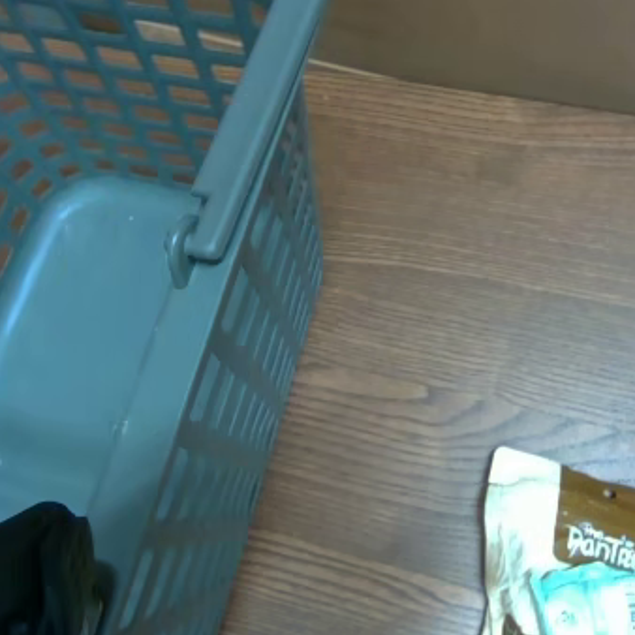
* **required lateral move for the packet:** right
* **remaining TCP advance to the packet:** 0.207 meters
